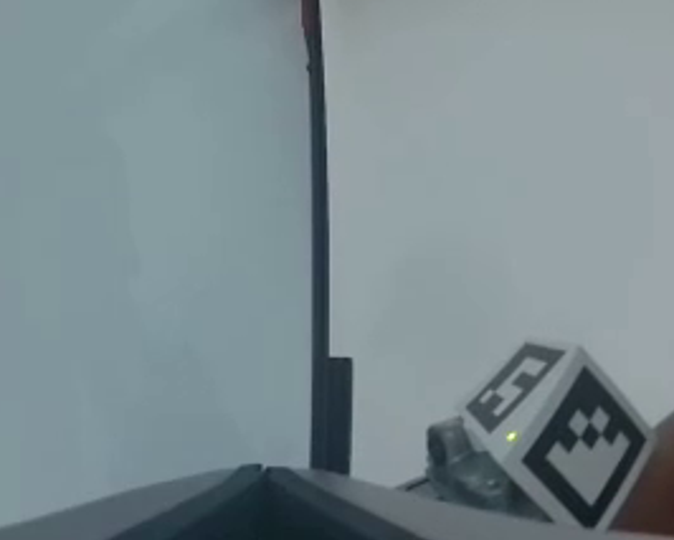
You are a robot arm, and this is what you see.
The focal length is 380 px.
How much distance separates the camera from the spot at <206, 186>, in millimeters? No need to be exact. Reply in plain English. It's roughly 184 mm from the lens.
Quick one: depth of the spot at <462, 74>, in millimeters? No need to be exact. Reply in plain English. It's 1099 mm away.
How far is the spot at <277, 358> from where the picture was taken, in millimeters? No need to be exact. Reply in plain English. Looks like 225 mm.
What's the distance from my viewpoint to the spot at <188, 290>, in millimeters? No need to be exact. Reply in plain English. Its depth is about 165 mm.
